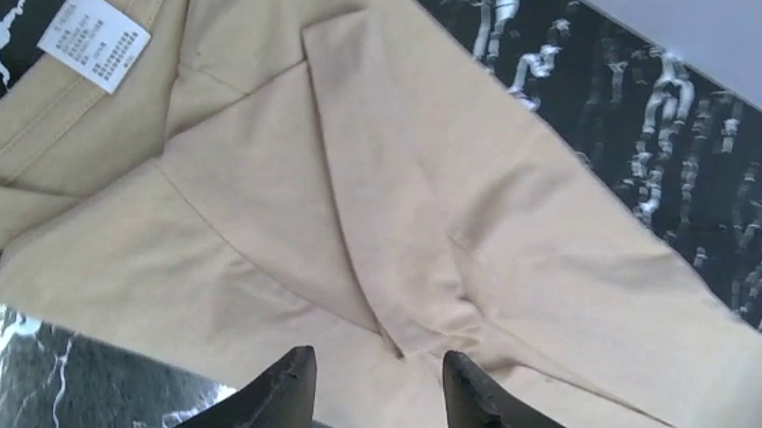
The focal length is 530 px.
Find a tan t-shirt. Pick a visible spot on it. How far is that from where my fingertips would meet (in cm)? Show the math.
Where the fingertips would meet: pixel (378, 359), depth ≈ 14.9 cm
Tan t-shirt: pixel (397, 190), depth ≈ 29.7 cm
Forward = object depth - fingertip depth = 29.7 - 14.9 = 14.8 cm
Right of the fingertips ≈ 0.9 cm
Down from the fingertips ≈ -7.5 cm
Straight-line distance = √(forward² + right² + down²) = √(14.8² + 0.9² + (-7.5)²) = 16.6 cm
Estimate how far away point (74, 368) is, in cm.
23.9
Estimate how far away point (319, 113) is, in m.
0.270
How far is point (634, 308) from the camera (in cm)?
40.6
